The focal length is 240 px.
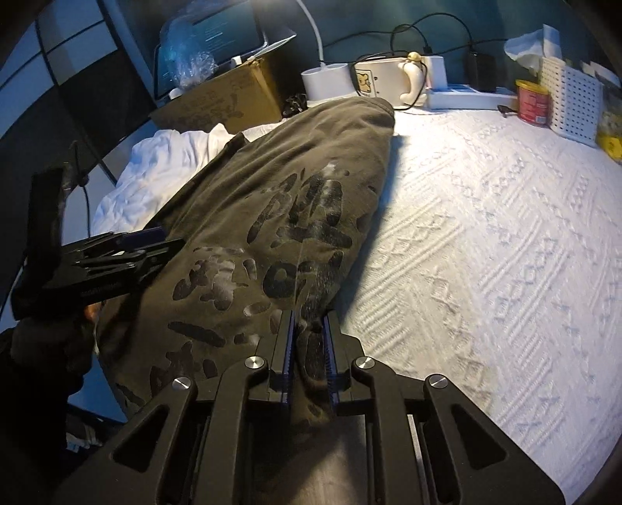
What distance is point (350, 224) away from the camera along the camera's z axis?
0.150 m

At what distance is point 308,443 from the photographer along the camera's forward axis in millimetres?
87

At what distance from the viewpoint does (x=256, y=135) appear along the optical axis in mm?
363

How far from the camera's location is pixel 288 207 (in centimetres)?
17.2

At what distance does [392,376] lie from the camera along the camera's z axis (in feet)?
0.221

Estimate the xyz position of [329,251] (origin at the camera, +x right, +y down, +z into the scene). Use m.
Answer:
(0.013, -0.002, 0.140)

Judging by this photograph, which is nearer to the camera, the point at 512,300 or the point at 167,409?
the point at 167,409

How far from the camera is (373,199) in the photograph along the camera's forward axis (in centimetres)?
16.3

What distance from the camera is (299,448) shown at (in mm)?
86

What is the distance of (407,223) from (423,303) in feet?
0.202

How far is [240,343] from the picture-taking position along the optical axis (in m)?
0.117

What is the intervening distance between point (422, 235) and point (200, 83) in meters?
0.426

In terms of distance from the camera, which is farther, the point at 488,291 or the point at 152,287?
the point at 152,287

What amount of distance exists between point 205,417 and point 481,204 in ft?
0.685

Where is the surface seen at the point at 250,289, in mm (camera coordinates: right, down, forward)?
(-34, 20, 140)

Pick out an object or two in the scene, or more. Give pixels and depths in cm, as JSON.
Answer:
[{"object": "counter", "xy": [505, 241], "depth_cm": 12.2}]

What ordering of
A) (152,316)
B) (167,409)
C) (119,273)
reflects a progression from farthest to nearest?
(152,316) > (119,273) > (167,409)

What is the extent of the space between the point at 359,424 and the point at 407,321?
59mm
